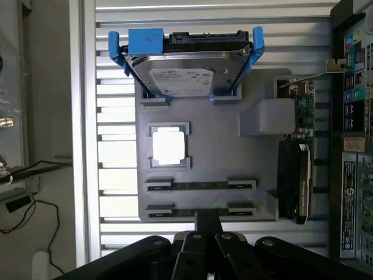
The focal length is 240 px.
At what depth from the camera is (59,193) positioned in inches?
48.52

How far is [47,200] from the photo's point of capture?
123.7cm

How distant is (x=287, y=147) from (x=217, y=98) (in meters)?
0.10

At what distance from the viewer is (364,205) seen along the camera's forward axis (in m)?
0.30

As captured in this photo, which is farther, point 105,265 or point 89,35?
point 89,35

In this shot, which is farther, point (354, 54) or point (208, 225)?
point (354, 54)

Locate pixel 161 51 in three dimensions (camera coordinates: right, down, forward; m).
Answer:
(-0.019, -0.066, 0.180)

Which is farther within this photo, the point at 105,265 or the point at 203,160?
the point at 203,160

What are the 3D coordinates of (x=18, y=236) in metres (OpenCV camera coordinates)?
(-0.885, 0.506, 1.250)

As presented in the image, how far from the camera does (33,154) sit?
3.959 feet

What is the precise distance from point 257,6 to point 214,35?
0.20 m

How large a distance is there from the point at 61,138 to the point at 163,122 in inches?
41.64

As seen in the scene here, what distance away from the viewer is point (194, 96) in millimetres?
321

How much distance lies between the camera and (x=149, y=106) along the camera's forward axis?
0.34 m

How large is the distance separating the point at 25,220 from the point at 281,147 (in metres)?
1.41

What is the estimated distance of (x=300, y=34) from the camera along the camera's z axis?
1.098 ft

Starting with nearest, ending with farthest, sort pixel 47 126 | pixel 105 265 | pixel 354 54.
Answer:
pixel 105 265
pixel 354 54
pixel 47 126

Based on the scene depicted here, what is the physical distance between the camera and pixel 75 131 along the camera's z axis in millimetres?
346

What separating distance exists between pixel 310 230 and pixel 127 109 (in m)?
0.31

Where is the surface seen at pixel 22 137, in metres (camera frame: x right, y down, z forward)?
(-0.743, -0.011, 1.090)

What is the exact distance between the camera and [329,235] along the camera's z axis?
32.3cm

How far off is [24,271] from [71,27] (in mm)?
1424

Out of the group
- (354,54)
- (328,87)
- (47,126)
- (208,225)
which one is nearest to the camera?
(208,225)
